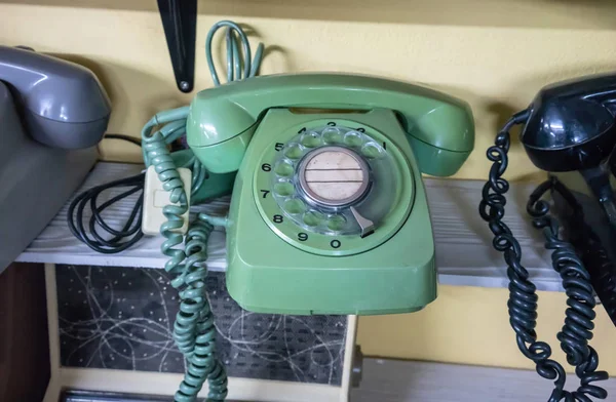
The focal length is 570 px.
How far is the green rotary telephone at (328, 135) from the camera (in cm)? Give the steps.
Edges: (187, 142), (473, 142)
Real span parallel to the image plane ≈ 27.4 cm
Apparent span = 473 - 187 = 286 px
Depth = focal length · real span / apparent span = 570 · 27.4 / 286 = 54.6 cm
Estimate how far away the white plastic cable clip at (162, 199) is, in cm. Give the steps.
Edges: (152, 166), (152, 235)
Real span parallel to the image plane ≈ 7.4 cm
Apparent span = 235 - 166 = 69 px
Depth = focal length · real span / apparent span = 570 · 7.4 / 69 = 61.1 cm
